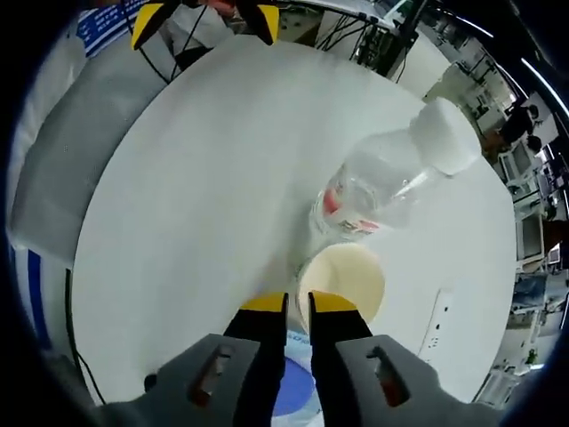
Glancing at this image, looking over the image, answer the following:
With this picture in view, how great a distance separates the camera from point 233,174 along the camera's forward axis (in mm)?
213

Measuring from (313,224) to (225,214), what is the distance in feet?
0.323

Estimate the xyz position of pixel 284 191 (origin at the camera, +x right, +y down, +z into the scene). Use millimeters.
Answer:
(-11, -17, 217)

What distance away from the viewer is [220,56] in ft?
0.934

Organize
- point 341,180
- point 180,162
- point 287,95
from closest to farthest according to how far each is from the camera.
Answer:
point 341,180 → point 180,162 → point 287,95

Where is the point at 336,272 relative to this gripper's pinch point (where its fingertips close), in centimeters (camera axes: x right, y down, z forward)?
(1.9, -0.7, 0.2)

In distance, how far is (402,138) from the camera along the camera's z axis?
7.4 cm

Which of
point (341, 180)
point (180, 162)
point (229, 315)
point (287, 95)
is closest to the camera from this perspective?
point (341, 180)

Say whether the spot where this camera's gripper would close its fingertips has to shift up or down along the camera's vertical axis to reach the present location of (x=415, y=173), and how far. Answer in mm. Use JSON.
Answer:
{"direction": "up", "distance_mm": 70}

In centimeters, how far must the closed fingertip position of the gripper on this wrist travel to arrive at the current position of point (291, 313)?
7.8

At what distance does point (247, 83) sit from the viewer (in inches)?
10.40

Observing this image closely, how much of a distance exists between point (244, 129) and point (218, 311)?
22.7 centimetres

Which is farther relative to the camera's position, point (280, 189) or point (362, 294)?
point (280, 189)

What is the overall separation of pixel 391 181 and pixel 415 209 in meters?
0.212

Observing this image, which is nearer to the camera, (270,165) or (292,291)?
(292,291)

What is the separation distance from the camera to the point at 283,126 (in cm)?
24.5

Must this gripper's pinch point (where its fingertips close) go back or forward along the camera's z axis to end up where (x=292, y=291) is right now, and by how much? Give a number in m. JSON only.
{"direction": "forward", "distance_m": 0.057}

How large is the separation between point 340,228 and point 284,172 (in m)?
0.116

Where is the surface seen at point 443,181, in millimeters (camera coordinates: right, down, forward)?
(286, -49, 277)

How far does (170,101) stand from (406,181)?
0.351 m

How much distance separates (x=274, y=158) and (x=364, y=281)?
172 millimetres

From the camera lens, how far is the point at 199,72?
261 millimetres

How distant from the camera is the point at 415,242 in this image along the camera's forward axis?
227mm

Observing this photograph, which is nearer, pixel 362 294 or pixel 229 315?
pixel 362 294

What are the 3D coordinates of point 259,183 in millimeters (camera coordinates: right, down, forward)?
(-41, -26, 214)

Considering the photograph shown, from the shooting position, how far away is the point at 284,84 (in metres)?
0.274

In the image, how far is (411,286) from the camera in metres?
0.206
